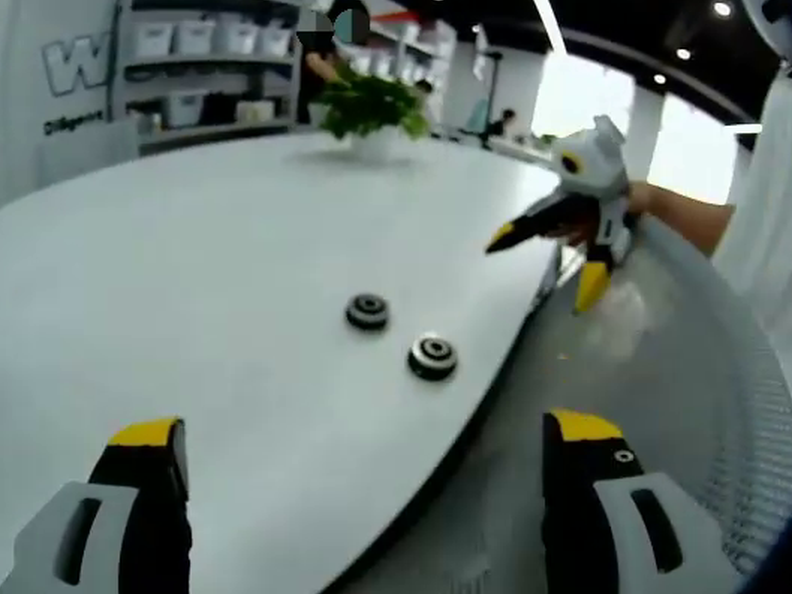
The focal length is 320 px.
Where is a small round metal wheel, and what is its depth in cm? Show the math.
Position in the image: (431, 359)
Endpoints: (412, 348), (453, 368)
Size in the image = √((453 - 412)² + (368 - 348)²) = 46 px
Physical size ≈ 3.9 cm
Distance from the camera = focal length · physical size / size in the image = 320 · 3.9 / 46 = 27.1 cm
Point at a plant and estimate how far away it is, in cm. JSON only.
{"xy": [366, 105], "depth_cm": 81.9}
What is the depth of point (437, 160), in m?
1.182
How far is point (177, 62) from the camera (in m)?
1.534
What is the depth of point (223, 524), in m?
0.133
